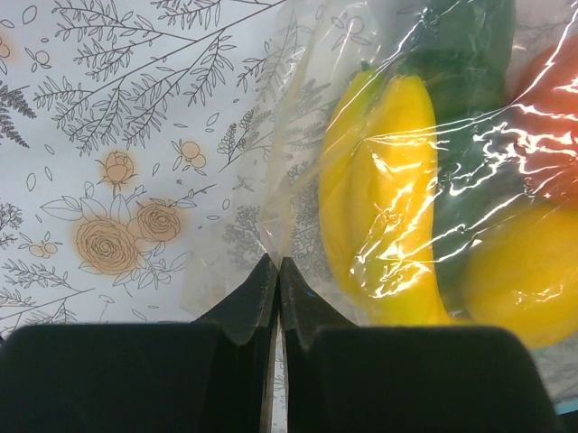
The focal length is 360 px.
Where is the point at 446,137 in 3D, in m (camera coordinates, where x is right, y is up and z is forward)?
(0.080, 0.040, 0.171)

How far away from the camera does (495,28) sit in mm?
164

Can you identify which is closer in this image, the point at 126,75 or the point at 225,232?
the point at 126,75

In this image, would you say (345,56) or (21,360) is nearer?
(21,360)

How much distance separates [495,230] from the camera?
0.171 meters

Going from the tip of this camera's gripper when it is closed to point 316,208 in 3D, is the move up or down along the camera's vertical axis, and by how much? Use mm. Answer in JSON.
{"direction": "up", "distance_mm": 25}

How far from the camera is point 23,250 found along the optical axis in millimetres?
232

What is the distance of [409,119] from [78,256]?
0.218m

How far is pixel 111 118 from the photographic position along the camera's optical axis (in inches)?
7.58

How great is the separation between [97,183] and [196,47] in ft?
0.325

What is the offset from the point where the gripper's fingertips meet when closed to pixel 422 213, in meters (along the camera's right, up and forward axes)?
(0.063, 0.021, 0.007)

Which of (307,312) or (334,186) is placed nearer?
(307,312)

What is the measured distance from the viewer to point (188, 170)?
0.672 feet

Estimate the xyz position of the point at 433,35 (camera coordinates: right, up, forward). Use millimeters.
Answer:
(72, 87, 166)

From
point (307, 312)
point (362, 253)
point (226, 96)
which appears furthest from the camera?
point (226, 96)

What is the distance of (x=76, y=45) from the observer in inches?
6.96

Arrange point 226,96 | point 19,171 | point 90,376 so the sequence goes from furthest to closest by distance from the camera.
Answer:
point 19,171 → point 226,96 → point 90,376

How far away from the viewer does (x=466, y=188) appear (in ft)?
0.563

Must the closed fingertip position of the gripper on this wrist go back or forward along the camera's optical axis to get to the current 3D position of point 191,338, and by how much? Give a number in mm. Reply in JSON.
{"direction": "back", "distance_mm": 117}

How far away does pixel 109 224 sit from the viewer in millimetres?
222

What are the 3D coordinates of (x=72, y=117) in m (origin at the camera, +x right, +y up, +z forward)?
(-0.115, 0.056, 0.193)

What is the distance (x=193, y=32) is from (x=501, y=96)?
153 mm

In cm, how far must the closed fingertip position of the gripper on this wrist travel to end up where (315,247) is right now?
7.8

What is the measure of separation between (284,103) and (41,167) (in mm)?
147

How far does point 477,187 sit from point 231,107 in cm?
13.1

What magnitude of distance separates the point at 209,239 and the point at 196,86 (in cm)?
9.2

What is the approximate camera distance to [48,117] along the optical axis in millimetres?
193
